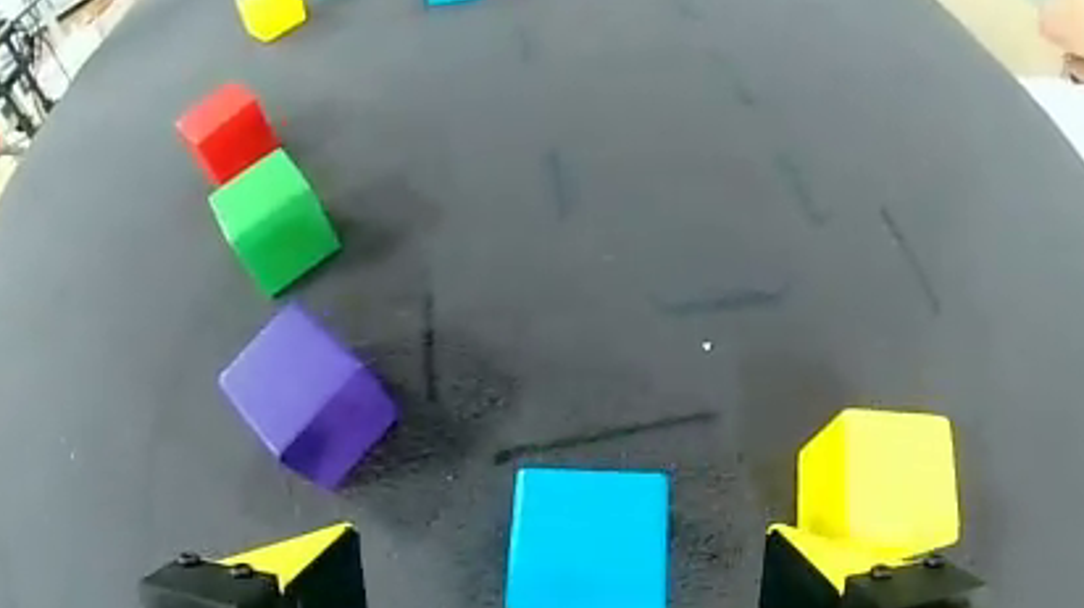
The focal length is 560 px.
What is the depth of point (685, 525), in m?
0.129
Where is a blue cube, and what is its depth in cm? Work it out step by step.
Position in the image: (585, 548)
Edges: (507, 545), (668, 550)
Span in pixels = √((668 − 507)² + (550 − 545)²) = 161 px
Actual span ≈ 3.1 cm
Depth = focal length × actual span ÷ span in pixels = 560 × 3.1 ÷ 161 = 10.8 cm
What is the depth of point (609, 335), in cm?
15.5
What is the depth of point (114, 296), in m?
0.167
